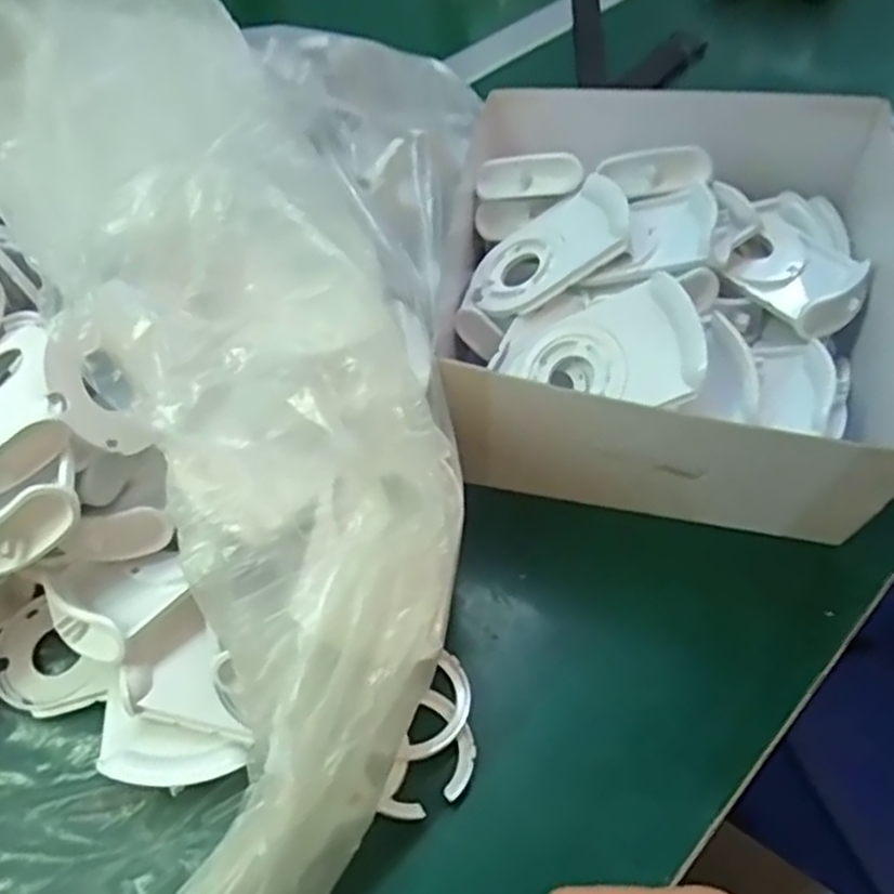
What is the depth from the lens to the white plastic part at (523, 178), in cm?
40.0
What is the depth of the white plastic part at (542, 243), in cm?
38.4
